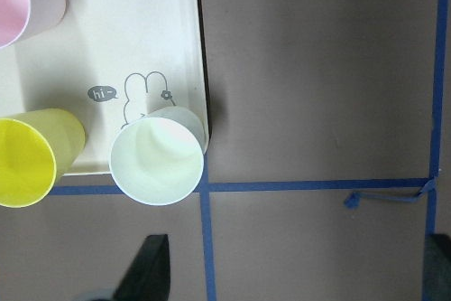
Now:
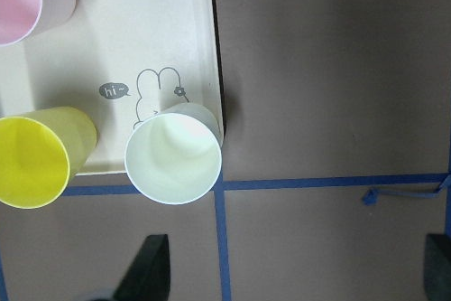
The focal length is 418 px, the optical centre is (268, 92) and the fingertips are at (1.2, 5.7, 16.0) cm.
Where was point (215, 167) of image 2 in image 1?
[198, 170]
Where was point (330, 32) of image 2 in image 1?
[314, 40]
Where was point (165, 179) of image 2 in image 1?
[150, 181]
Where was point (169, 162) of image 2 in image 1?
[153, 164]
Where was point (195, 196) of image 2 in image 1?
[178, 198]
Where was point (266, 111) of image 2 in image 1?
[251, 115]
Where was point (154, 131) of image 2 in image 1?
[140, 134]
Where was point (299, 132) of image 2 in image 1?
[284, 136]
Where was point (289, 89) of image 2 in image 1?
[273, 94]
